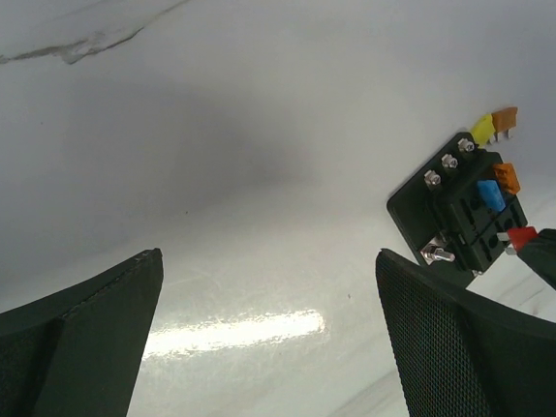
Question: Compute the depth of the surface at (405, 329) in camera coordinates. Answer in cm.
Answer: Depth: 11.8 cm.

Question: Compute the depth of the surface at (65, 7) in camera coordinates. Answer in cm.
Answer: 13.7 cm, roughly.

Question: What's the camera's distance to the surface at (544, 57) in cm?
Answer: Its depth is about 24.5 cm.

